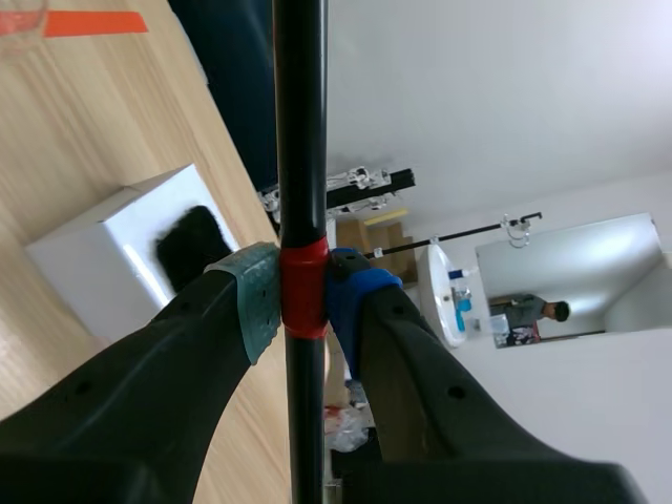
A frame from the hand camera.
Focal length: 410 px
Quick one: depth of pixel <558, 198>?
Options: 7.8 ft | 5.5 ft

7.8 ft

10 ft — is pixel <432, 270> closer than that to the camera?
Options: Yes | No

Yes

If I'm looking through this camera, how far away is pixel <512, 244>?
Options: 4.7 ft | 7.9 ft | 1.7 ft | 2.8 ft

7.9 ft

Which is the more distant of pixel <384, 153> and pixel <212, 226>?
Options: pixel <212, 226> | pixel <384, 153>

pixel <384, 153>

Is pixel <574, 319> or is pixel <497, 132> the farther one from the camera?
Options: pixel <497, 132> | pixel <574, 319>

pixel <574, 319>

